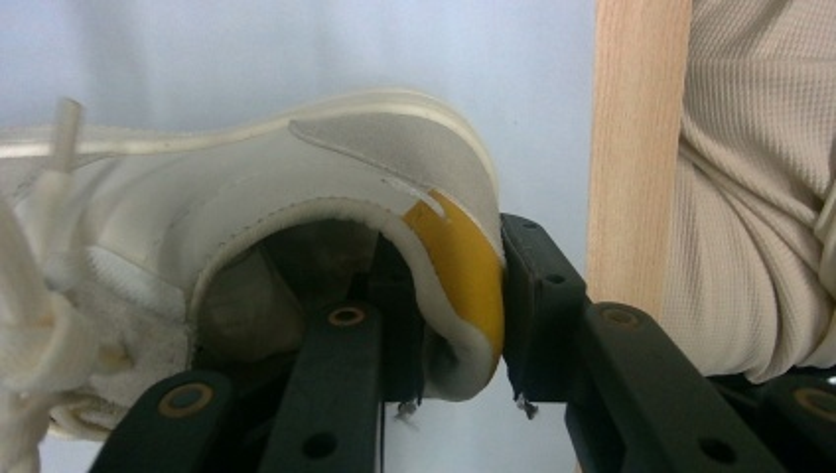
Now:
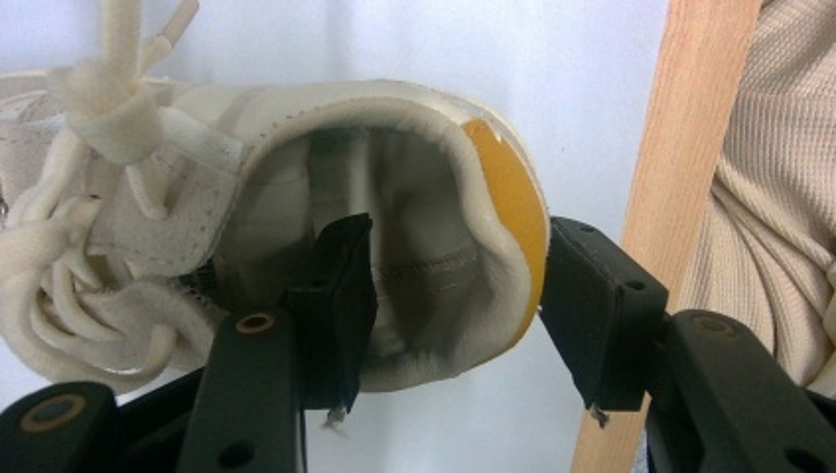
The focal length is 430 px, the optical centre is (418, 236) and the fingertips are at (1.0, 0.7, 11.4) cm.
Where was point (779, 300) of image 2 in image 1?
[775, 261]
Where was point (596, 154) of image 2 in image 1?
[549, 124]
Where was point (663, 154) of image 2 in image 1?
[623, 118]
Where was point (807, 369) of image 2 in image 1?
[815, 328]
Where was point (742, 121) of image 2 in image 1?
[707, 88]
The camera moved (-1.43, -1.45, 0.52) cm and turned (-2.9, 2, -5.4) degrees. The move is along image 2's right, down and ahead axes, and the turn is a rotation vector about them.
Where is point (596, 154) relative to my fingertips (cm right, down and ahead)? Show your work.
In image 1: (549, 124)
Lens distortion: small
Without the rotation = (549, 124) rotated by (2.9, -2, 5.4) degrees = (545, 114)
Disparity in x = 545 − 596 = -51 px
Pixels from centre = 545 − 418 = 127 px
Depth = (focal length × move right − pixels from centre × move ahead) / disparity = (430 × (-1.43) − 127 × 0.52) / (-51) = (-614.9 − 66.04) / (-51) = -680.94 / (-51) = 13.4 cm
Right of the camera = (x − centre x) × depth / focal length = (596 − 418) × 13.4 / 430 = 5.5 cm
Down from the camera = (y − centre y) × depth / focal length = (154 − 236) × 13.4 / 430 = -2.6 cm
From the fingertips = (right, down, depth) − fingertips = (5.5, -2.6, 13.4) − (1.0, 0.7, 11.4) = (4.5, -3.3, 2.0) cm
Would closing now pinch that exact spot? no
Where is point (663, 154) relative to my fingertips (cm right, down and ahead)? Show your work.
In image 1: (623, 118)
Lens distortion: small
Without the rotation = (623, 118) rotated by (2.9, -2, 5.4) degrees = (619, 116)
Disparity in x = 619 − 663 = -44 px
Pixels from centre = 619 − 418 = 201 px
Depth = (focal length × move right − pixels from centre × move ahead) / disparity = (430 × (-1.43) − 201 × 0.52) / (-44) = (-614.9 − 104.52) / (-44) = -719.42 / (-44) = 16.4 cm
Right of the camera = (x − centre x) × depth / focal length = (663 − 418) × 16.4 / 430 = 9.3 cm
Down from the camera = (y − centre y) × depth / focal length = (154 − 236) × 16.4 / 430 = -3.1 cm
From the fingertips = (right, down, depth) − fingertips = (9.3, -3.1, 16.4) − (1.0, 0.7, 11.4) = (8.3, -3.8, 5.0) cm
Would closing now pinch that exact spot? no
